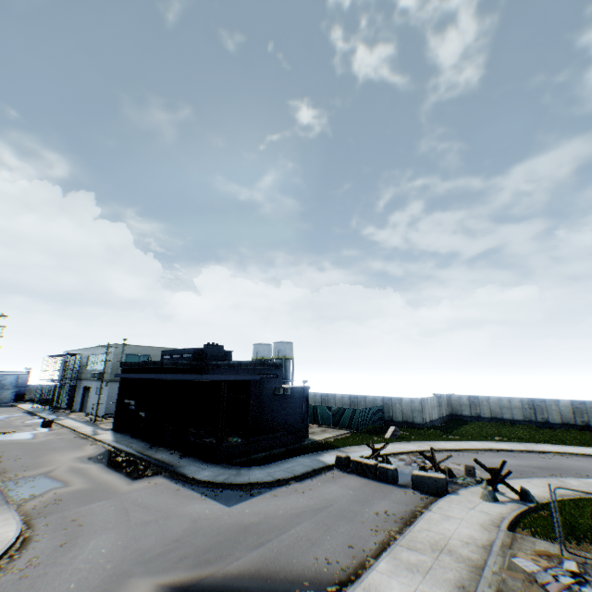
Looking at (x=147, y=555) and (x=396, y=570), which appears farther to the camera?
(x=147, y=555)

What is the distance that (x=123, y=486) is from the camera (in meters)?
16.7

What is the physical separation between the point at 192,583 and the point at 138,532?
14.2 feet

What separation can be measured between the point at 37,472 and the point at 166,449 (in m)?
8.09

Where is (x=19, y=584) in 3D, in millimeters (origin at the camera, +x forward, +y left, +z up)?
(8891, 8293, -8654)

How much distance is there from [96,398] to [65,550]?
127 ft

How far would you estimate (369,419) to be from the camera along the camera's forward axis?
115 feet

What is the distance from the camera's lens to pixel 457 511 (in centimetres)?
1362

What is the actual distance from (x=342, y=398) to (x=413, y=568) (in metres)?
33.3

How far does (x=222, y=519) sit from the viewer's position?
13.0m

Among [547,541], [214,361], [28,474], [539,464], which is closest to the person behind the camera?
[547,541]

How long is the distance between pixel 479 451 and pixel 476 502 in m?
13.1

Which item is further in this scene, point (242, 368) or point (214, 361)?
point (214, 361)

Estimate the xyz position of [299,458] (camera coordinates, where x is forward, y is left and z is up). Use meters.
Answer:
(21.97, -0.24, -12.05)

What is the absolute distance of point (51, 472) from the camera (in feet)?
62.1

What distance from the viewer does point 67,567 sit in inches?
381

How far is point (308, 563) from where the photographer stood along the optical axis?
10.0 metres

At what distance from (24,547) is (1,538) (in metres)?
1.02

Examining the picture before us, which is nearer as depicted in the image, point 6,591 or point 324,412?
point 6,591

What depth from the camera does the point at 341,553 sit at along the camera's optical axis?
10602 millimetres

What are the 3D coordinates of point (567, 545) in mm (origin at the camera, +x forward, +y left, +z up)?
(11258, -10326, -9481)

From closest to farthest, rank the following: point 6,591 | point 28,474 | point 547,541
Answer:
point 6,591 < point 547,541 < point 28,474

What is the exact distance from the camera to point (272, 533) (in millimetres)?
11914
